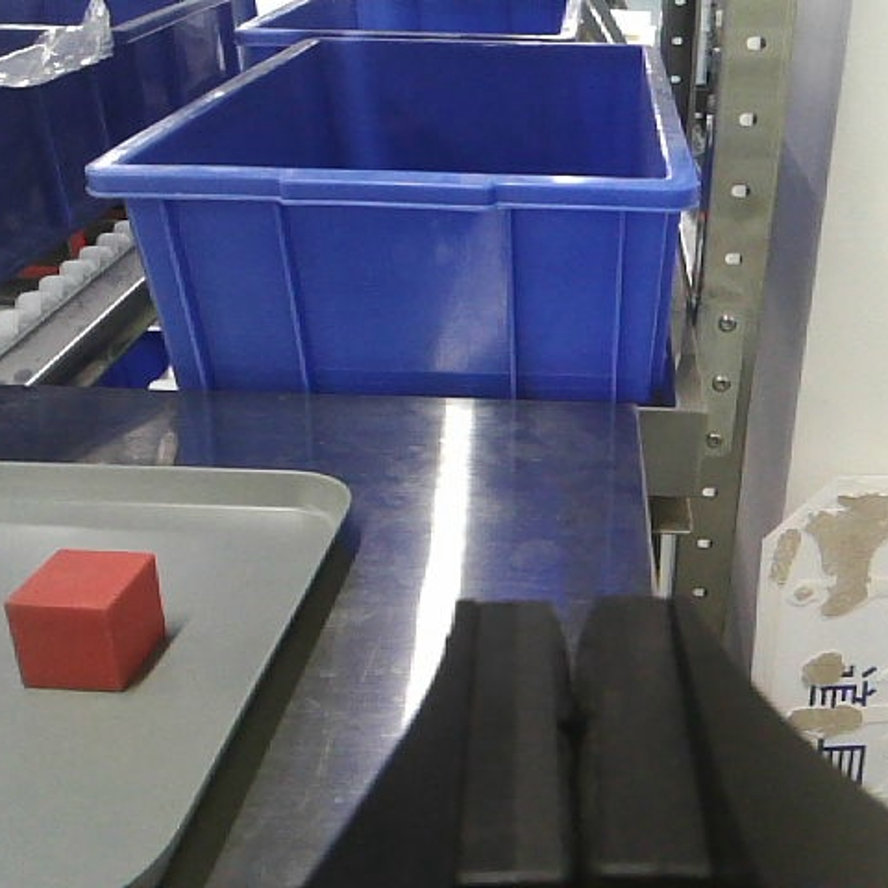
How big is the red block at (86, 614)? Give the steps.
True size ≈ 4.9 cm
Endpoints: (86, 550), (86, 690)
Size in pixels = 690 - 550 = 140 px
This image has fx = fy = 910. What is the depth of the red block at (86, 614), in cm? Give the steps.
Depth = focal length * true size / size in pixels = 910 * 4.9 / 140 = 31.9 cm
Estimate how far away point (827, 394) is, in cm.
79.6
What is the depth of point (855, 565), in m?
0.849
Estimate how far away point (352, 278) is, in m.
0.553
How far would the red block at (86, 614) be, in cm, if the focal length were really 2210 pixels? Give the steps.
Depth = focal length * true size / size in pixels = 2210 * 4.9 / 140 = 77.3 cm
